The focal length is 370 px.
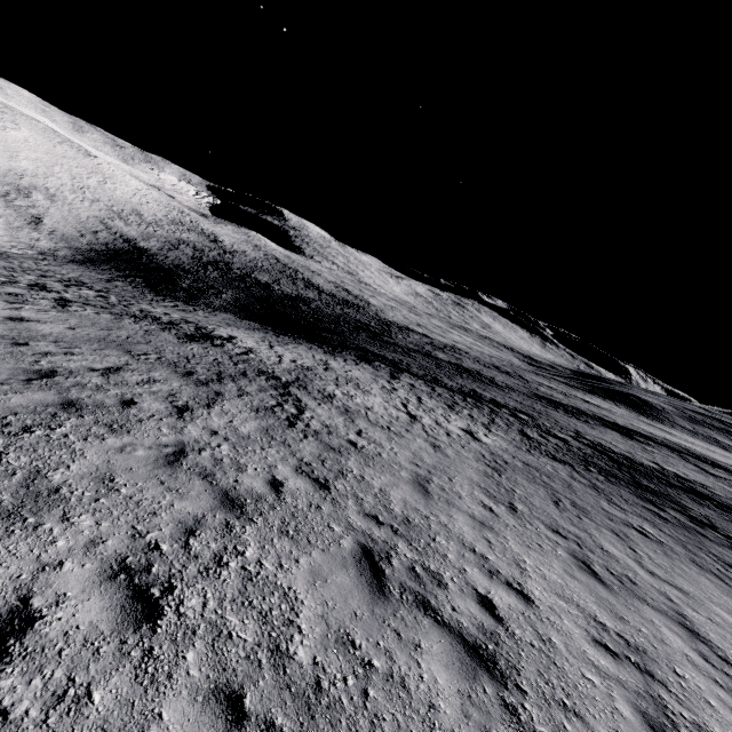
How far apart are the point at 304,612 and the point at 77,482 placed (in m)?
3.69

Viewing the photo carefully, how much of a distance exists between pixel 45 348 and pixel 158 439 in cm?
579

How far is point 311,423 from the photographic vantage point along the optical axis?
37.4 ft

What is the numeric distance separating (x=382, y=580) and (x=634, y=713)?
3.53m

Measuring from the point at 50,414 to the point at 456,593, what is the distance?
25.4 feet

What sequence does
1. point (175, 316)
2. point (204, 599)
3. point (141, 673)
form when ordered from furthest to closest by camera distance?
point (175, 316), point (204, 599), point (141, 673)

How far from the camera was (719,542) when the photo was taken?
44.4 feet

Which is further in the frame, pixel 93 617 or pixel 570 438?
pixel 570 438

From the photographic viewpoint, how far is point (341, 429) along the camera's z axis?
38.9 ft

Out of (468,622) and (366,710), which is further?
(468,622)

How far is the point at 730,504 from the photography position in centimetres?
1903

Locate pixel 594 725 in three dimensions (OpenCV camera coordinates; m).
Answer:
(2.68, 4.23, 4.30)

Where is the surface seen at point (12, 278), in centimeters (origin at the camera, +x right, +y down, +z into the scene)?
(-1996, -493, 2064)

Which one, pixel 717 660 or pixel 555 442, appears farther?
pixel 555 442

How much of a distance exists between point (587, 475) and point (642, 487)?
3.14 m

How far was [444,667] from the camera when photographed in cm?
433

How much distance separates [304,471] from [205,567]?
3.57m

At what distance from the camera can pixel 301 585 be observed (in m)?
4.78

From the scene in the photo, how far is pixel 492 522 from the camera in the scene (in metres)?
8.94

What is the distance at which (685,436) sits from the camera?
5662cm

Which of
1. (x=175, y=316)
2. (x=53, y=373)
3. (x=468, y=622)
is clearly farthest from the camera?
(x=175, y=316)

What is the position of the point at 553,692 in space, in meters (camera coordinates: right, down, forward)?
(2.33, 4.07, 4.56)

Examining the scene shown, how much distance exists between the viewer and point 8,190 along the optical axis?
202 feet
